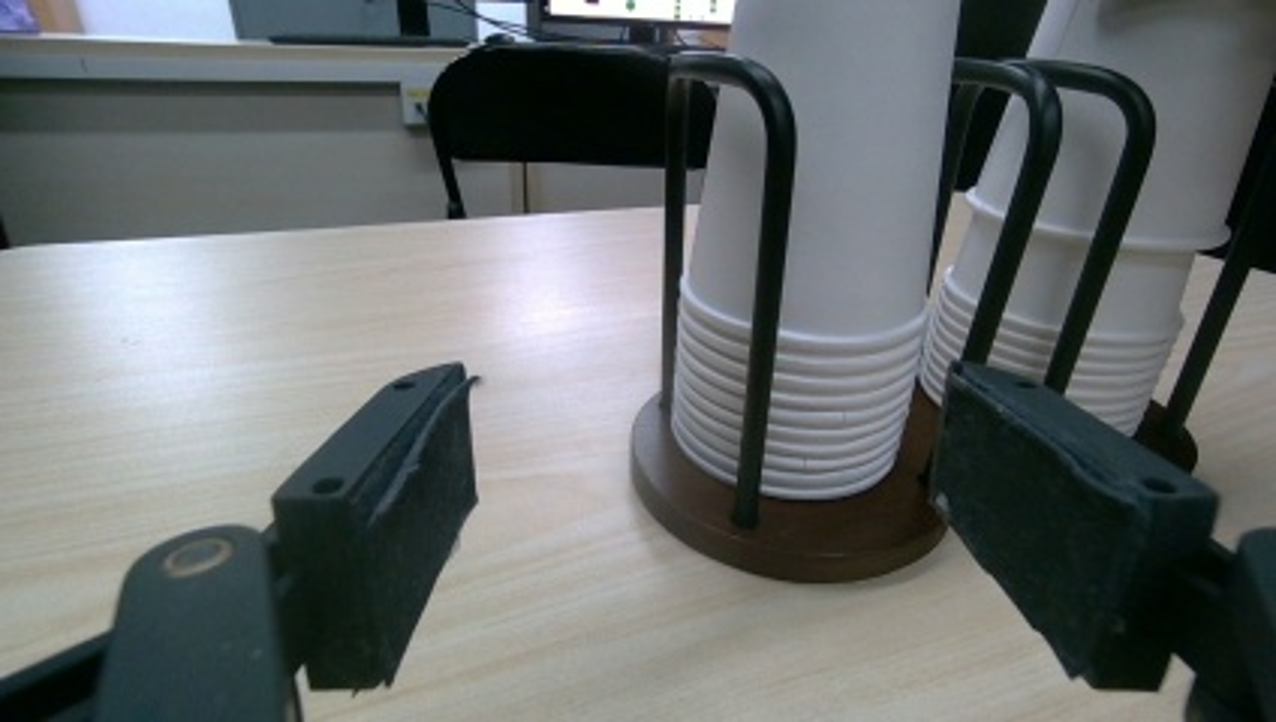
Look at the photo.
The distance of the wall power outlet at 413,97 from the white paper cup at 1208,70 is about 1.449 meters.
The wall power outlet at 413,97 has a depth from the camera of 1.385 meters.
